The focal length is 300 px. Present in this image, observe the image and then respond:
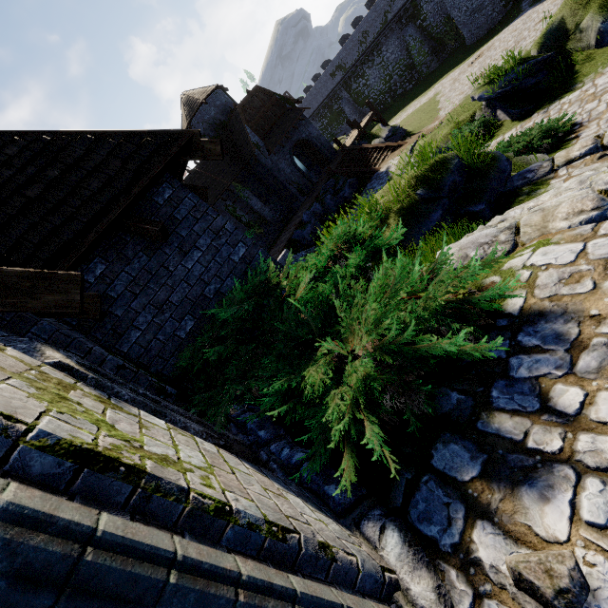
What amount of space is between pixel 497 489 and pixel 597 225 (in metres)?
2.23

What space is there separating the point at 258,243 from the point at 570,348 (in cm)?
2766

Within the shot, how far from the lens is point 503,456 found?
1704 mm

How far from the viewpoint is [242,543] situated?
1174 mm

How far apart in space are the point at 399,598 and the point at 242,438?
2352 millimetres

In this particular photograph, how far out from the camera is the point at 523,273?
2.50 meters

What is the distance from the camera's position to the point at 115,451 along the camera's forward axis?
1090 millimetres

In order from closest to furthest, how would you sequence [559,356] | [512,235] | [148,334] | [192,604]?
[192,604]
[559,356]
[512,235]
[148,334]

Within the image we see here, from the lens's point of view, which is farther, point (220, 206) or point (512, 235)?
point (220, 206)

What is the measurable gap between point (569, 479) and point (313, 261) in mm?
3463

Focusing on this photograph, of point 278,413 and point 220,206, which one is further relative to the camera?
point 220,206

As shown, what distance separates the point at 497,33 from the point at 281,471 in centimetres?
4110

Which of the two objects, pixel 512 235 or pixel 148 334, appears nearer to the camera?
pixel 512 235

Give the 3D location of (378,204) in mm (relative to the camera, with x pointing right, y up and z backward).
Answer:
(1893, 2519, -7715)

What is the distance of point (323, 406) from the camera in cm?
233

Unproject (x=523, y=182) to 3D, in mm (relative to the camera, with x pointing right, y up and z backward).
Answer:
(4521, 2490, -6250)

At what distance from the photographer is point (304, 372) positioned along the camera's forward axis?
238cm

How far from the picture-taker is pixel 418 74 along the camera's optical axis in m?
41.0

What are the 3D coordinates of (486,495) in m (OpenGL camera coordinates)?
(0.97, -1.02, -1.62)

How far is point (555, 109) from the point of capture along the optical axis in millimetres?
10367

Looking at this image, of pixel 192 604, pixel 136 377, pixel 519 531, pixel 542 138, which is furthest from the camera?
pixel 542 138

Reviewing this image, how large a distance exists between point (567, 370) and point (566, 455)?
0.53 meters

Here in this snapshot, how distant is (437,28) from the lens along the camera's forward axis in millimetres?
36125
